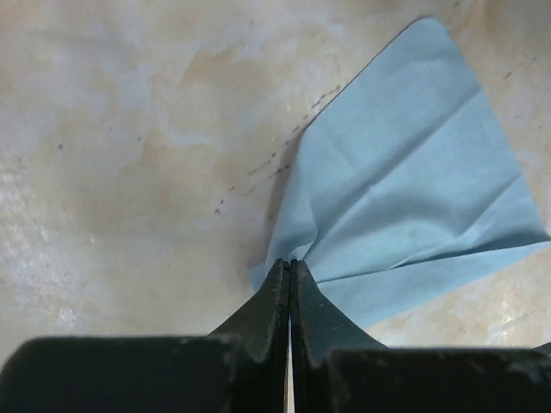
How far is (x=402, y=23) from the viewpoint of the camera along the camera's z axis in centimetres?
15.2

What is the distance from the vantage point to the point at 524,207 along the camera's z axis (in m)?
0.185

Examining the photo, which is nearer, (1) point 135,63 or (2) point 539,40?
(1) point 135,63

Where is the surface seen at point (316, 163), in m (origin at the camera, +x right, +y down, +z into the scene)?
(0.016, -0.017, 0.157)

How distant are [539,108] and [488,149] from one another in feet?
0.103

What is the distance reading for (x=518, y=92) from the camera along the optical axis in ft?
0.559

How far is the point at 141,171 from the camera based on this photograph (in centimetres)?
14.3

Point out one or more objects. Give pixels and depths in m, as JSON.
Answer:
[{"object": "light blue cloth", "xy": [404, 210], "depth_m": 0.168}]

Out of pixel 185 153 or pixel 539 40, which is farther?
pixel 539 40

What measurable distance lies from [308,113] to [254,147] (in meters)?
0.025

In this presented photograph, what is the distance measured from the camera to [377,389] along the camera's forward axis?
3.0cm

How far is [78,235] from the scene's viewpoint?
0.469ft

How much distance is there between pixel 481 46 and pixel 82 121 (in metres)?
0.159

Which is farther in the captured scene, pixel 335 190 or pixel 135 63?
pixel 335 190

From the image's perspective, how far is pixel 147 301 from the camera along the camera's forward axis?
15.4cm

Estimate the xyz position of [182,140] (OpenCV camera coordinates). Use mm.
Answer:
(-34, -24, 144)

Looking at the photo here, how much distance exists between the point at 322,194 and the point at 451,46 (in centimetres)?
8.0

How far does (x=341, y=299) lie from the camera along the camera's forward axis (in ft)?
0.560
